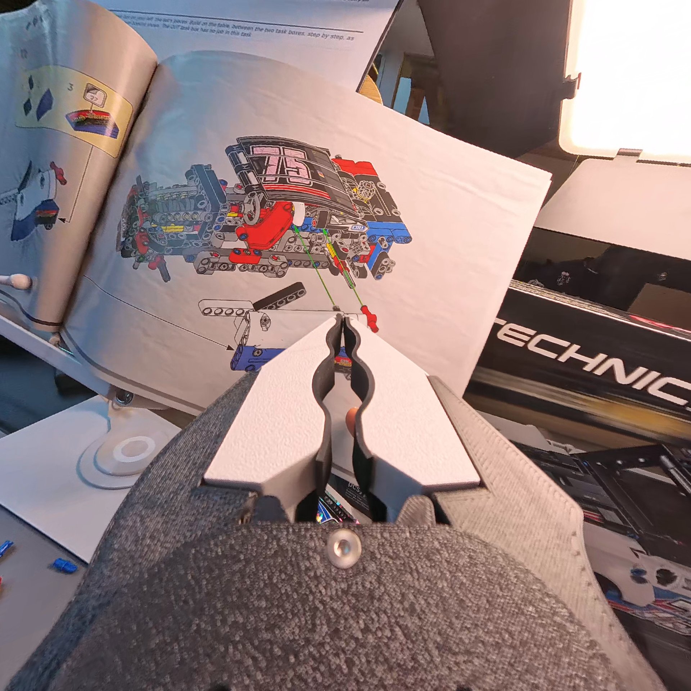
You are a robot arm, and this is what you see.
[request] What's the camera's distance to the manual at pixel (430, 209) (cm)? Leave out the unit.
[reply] 15.5
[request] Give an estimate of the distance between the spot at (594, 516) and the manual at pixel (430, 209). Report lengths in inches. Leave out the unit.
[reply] 9.0
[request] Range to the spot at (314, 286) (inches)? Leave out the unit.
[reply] 6.1
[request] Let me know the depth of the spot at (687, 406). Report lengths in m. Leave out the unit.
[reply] 0.161
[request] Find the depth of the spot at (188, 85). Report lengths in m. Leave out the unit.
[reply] 0.173
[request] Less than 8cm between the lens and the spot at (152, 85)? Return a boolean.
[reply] False
